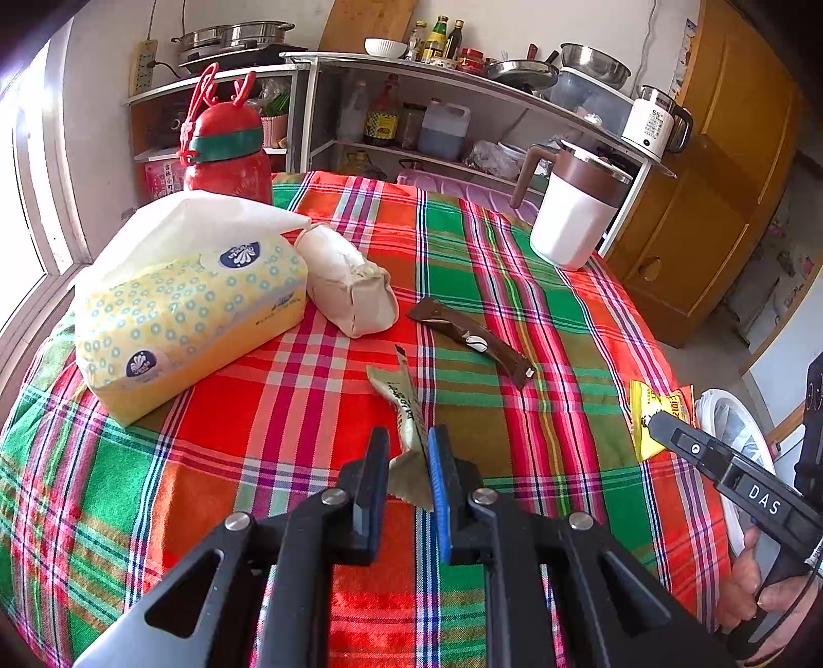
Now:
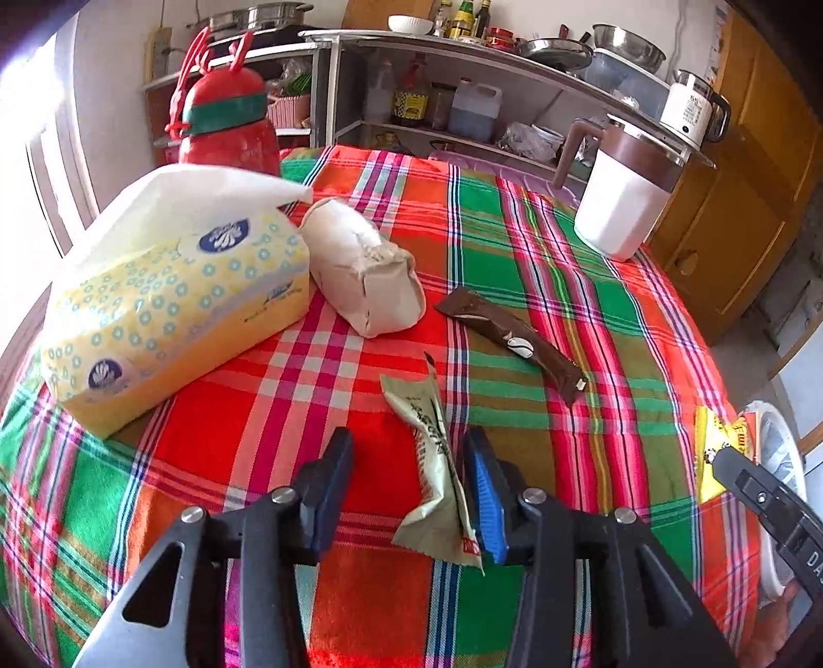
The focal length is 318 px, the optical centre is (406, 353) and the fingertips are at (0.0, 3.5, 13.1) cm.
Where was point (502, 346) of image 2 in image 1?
[462, 343]
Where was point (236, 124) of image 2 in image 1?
[237, 155]
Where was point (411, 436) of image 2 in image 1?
[392, 410]
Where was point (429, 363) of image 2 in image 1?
[403, 357]
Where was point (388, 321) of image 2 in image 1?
[370, 325]
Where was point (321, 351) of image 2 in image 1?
[316, 349]
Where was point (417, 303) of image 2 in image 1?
[392, 310]
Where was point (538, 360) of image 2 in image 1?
[492, 354]
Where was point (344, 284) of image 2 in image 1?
[334, 295]
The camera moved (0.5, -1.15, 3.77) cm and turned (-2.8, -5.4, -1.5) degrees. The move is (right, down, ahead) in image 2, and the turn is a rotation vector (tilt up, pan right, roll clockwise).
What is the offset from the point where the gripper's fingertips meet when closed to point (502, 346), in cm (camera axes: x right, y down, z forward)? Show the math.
Same point in image 1: (462, 343)
Lens distortion: small
Corrected for the turn = (462, 343) rotated by (2.8, 5.4, 1.5) degrees = (494, 329)
Shift in y = 329 − 346 = -17 px
Pixels from centre = 329 − 353 = -24 px
Depth = (focal length × move down − pixels from centre × move ahead) / shift = (318 × (-1.15) − (-24) × 3.77) / (-17) = (-365.7 − (-90.48)) / (-17) = -275.22 / (-17) = 16.2 cm
Right of the camera = (x − centre x) × depth / focal length = (502 − 406) × 16.2 / 318 = 4.9 cm
Down from the camera = (y − centre y) × depth / focal length = (346 − 353) × 16.2 / 318 = -0.4 cm
Offset = (right, down, depth) − fingertips = (4.9, -0.4, 16.2) − (0.0, 3.5, 13.1) = (4.9, -3.9, 3.1) cm
Is that point where the fingertips would close? no
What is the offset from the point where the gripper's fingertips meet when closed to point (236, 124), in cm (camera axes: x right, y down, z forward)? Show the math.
Same point in image 1: (237, 155)
Lens distortion: too large to triangulate
Depth ≈ 14.1 cm
Right of the camera ≈ -10.9 cm
Down from the camera ≈ -14.7 cm
Offset = (right, down, depth) − fingertips = (-10.9, -14.7, 14.1) − (0.0, 3.5, 13.1) = (-10.9, -18.2, 1.0) cm
Is that point where the fingertips would close? no
